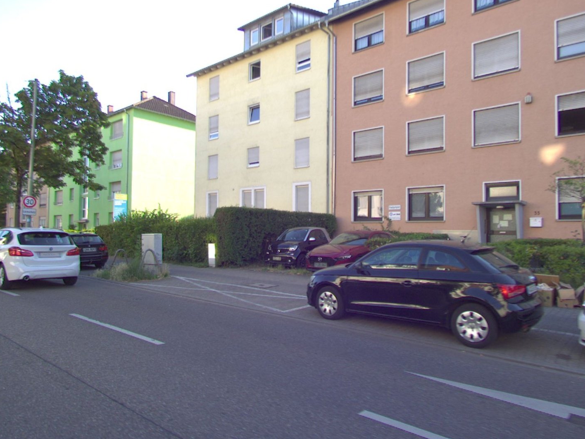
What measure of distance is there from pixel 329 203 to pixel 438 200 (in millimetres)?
5636

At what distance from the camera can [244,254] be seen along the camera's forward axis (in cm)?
1588

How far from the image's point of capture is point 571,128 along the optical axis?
1841 cm

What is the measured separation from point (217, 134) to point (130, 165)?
451 inches

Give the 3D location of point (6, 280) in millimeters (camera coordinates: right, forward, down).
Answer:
(-6803, 9605, 1418)

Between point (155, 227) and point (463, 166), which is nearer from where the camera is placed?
point (463, 166)

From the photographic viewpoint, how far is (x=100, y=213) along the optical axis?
38487 mm

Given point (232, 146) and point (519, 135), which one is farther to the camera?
point (232, 146)

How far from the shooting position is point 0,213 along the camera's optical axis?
2314 inches

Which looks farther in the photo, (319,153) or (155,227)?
(319,153)

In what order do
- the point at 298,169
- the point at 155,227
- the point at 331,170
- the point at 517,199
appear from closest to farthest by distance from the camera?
1. the point at 517,199
2. the point at 155,227
3. the point at 331,170
4. the point at 298,169

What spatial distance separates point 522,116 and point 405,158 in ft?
16.1

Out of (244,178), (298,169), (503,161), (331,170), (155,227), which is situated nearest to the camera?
(503,161)

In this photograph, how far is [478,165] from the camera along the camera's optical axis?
17.0 meters

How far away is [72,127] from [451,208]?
64.2 feet

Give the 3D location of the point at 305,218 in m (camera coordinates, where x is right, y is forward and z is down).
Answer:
(0.56, 18.82, -0.05)

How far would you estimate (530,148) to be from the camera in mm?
15900

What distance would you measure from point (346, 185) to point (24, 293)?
15068mm

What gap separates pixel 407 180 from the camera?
1901 centimetres

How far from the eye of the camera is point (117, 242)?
69.9 ft

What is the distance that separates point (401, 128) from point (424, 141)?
124cm

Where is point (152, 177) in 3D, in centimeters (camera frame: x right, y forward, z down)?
(-1254, 3649, -367)

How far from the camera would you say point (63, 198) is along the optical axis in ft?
145
